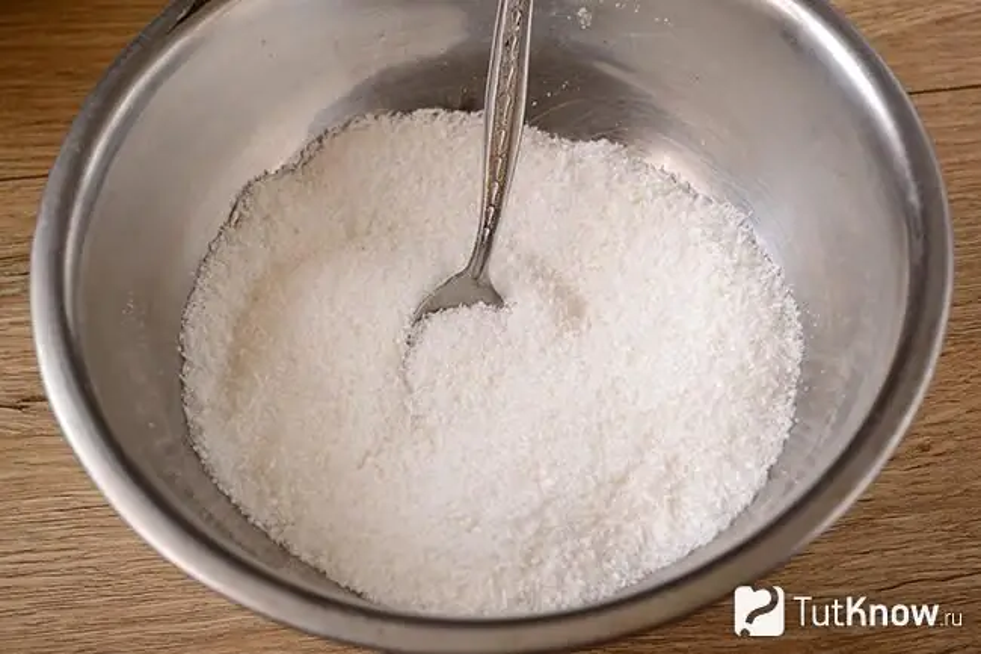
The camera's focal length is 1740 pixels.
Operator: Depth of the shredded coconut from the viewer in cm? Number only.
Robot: 48.6
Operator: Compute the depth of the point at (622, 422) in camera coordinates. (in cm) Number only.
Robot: 48.3
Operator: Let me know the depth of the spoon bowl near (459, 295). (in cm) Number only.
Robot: 50.3
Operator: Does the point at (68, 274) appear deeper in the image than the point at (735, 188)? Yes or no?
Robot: No
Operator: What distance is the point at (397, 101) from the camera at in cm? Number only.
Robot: 53.5
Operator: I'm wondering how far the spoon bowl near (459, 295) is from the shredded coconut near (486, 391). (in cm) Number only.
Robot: 3.3
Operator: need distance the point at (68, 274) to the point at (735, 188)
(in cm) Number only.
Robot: 20.1
